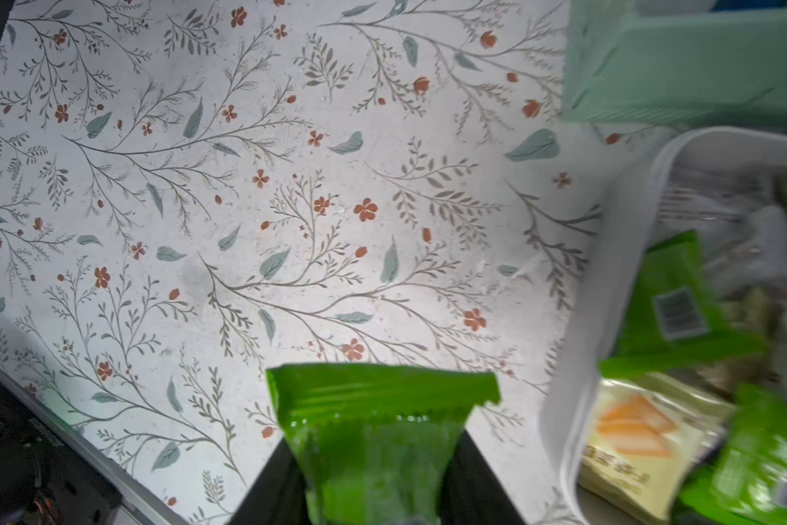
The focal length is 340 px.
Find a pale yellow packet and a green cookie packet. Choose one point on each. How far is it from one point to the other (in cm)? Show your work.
Pale yellow packet: pixel (659, 420), depth ≈ 15.5 cm
Green cookie packet: pixel (675, 333), depth ≈ 14.1 cm
Offset in the image plane ≈ 4.1 cm
Depth offset = 15.5 - 14.1 = 1.4 cm
Straight-line distance = √(offset in the image plane² + depth offset²) = √(4.1² + 1.4²) = 4.3 cm
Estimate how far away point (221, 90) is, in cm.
29.1
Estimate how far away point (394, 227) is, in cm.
24.3
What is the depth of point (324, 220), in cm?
25.7
